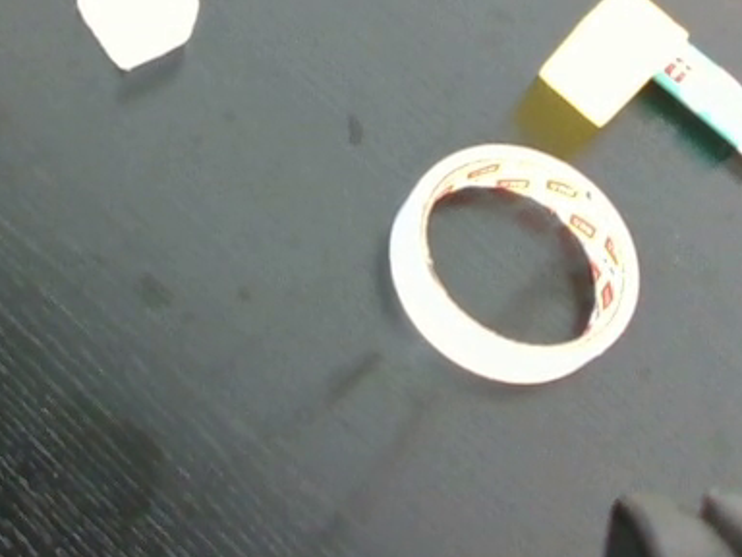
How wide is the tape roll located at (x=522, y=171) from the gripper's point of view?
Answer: 96mm
